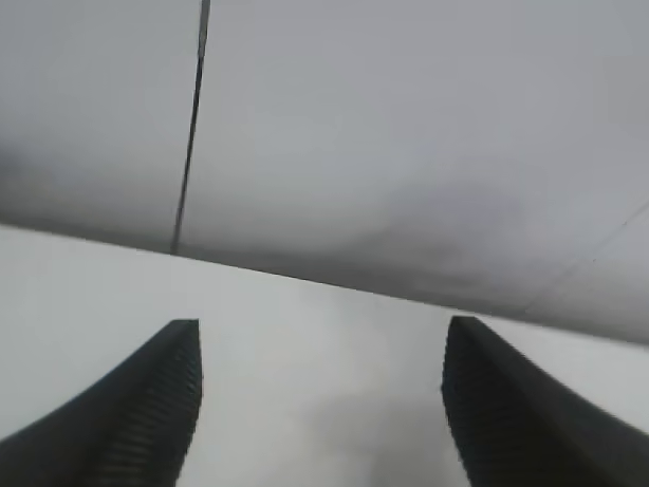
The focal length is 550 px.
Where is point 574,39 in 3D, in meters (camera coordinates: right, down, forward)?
(0.166, -0.135, 0.362)

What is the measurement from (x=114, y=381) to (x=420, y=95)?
348 millimetres

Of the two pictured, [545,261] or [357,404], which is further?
[545,261]

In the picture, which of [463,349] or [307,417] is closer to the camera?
[463,349]

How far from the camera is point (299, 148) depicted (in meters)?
0.442

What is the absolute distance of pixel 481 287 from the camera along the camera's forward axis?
0.618m

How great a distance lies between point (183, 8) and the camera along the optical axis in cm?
34.2

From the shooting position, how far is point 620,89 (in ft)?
1.300

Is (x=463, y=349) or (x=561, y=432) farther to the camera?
(x=463, y=349)

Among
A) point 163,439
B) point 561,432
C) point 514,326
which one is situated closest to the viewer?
point 561,432

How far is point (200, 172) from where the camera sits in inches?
18.36

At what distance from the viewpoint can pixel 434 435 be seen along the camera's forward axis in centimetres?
42.6

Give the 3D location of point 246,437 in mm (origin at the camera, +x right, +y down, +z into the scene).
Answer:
(-53, 133, 381)

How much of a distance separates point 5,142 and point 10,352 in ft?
0.561

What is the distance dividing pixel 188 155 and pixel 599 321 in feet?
1.748

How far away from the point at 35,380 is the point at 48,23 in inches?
9.06

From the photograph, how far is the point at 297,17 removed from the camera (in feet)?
1.139

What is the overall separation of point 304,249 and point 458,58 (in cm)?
25.6

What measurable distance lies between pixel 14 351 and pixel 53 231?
0.642ft

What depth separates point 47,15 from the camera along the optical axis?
0.348m

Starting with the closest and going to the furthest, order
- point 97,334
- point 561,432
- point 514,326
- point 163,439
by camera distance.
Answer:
point 561,432 < point 163,439 < point 97,334 < point 514,326

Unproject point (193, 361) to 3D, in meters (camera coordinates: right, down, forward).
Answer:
(-0.027, 0.025, 0.117)

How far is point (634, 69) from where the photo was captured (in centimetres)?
38.3
